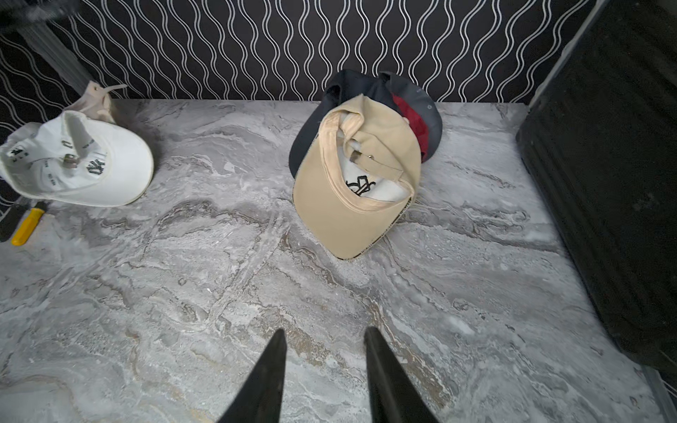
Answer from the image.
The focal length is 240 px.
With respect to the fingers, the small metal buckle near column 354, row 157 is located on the right.
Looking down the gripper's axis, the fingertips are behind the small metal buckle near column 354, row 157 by 321 millimeters.
